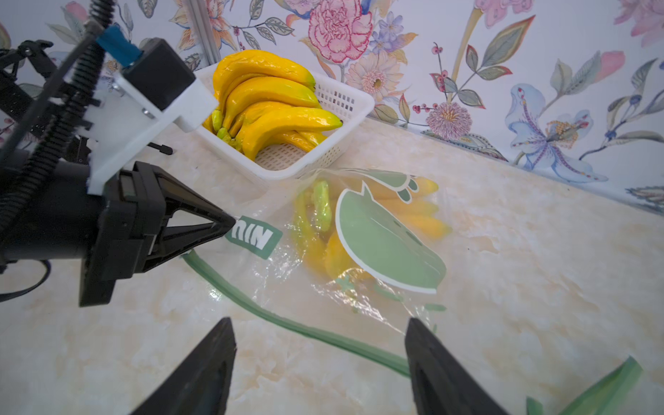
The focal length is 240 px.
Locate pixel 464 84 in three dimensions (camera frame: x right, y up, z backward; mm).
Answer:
(261, 227, -477)

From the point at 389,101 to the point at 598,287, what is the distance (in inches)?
18.30

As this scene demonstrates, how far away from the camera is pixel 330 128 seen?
1.229ft

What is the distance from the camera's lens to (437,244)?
38.4 cm

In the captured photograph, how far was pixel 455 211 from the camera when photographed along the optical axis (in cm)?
42.4

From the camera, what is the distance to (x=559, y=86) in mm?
416

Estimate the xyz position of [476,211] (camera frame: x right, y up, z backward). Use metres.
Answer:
(0.248, -0.006, -0.425)

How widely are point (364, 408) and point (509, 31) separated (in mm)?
552

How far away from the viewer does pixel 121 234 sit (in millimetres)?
141

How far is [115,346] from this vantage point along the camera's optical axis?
0.283 metres

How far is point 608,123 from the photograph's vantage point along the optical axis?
42.1cm

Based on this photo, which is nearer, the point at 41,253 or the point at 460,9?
the point at 41,253

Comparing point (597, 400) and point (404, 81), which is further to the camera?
point (404, 81)

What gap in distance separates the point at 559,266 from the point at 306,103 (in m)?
0.456

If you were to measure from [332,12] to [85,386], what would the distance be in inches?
26.59

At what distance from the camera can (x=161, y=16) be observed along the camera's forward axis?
592 mm

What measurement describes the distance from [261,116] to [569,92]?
52.3 centimetres

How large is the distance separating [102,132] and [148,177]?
3.8 centimetres

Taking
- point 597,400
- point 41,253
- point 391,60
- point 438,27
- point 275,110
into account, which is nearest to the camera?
point 41,253

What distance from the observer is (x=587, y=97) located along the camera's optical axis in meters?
0.410

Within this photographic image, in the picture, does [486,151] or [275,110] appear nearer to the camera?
[275,110]

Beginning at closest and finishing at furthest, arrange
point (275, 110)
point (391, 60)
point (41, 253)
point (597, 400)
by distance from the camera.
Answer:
point (41, 253)
point (597, 400)
point (275, 110)
point (391, 60)

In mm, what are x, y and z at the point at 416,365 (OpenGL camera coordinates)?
(30, -52, -88)
